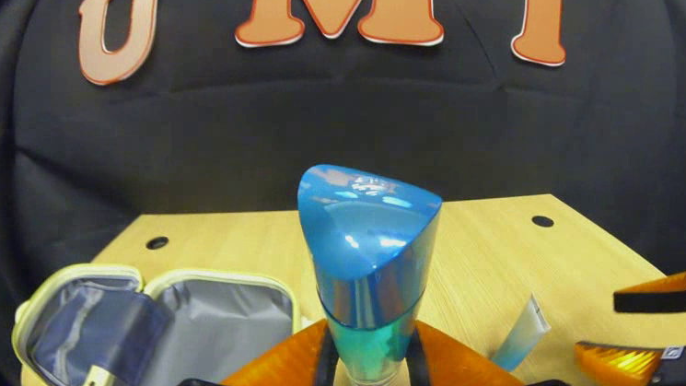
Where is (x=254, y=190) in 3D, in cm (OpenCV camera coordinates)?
(-19.9, -0.7, 64.2)

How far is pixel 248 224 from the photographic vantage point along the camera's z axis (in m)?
0.643

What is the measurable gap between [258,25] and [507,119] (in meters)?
0.544

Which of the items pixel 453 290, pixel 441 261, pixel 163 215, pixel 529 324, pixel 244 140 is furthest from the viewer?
pixel 163 215

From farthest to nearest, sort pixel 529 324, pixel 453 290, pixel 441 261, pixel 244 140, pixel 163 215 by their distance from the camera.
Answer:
pixel 163 215 > pixel 244 140 > pixel 441 261 > pixel 453 290 > pixel 529 324

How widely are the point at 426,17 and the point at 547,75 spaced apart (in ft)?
1.003

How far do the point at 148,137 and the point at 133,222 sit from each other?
288 millimetres

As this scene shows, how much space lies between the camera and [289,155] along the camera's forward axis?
592 mm

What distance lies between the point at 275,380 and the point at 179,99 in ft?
1.977

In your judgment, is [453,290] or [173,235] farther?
[173,235]

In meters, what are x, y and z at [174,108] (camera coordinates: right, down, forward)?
(-0.355, -0.197, 0.520)

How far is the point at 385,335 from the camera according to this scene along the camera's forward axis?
89 millimetres

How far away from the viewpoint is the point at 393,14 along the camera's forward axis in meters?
0.429

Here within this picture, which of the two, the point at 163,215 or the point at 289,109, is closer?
the point at 289,109

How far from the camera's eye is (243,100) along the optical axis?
0.521 m

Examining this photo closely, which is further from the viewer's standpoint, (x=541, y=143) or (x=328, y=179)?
(x=541, y=143)

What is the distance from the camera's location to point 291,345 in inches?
4.43

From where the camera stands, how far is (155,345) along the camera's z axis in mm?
283

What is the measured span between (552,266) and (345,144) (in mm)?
478

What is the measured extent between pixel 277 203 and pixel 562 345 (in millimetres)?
626

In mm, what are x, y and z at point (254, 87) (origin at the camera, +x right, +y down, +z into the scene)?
(-170, -222, 508)

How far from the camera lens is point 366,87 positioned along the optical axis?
1.688 feet

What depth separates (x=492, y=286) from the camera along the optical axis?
1.296 feet
